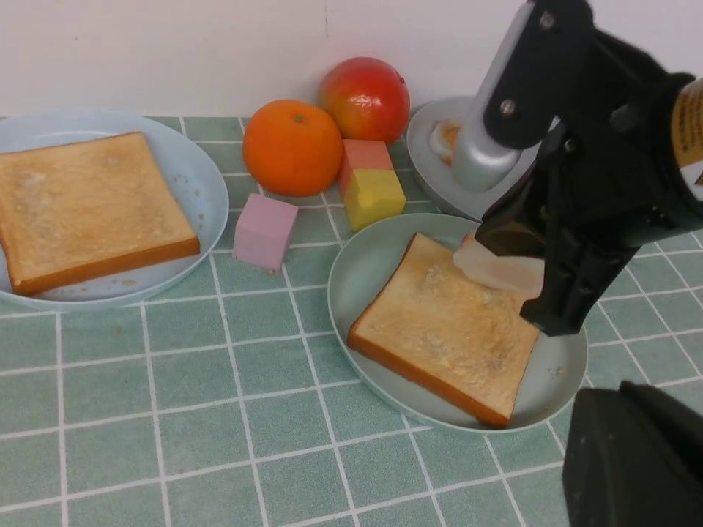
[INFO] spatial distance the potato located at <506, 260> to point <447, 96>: not in frame
[INFO] Euclidean point <247, 425>–the green plate located at <365, 278>: 141 millimetres
[INFO] dist point <671, 55> to the grey plate located at <428, 157>: 302 millimetres
[INFO] the red fruit located at <364, 99> camera range: 522 millimetres
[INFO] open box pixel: can't see any open box
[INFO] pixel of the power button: power button not visible
